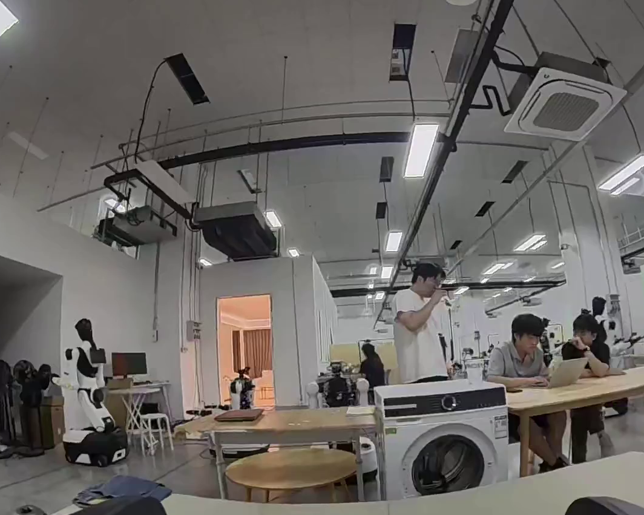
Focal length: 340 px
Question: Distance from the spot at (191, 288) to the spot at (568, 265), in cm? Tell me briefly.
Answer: The Euclidean distance from the spot at (568, 265) to the spot at (191, 288) measures 768.4cm.

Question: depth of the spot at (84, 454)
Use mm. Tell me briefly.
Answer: The spot at (84, 454) sits 2607mm from the camera.

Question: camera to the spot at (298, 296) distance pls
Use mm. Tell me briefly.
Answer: The distance from the camera to the spot at (298, 296) is 6670mm.

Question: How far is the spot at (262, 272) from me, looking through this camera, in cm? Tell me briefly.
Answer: The spot at (262, 272) sits 686.9cm from the camera.

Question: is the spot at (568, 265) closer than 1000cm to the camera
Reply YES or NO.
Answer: YES.

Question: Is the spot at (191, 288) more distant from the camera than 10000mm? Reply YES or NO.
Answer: NO.

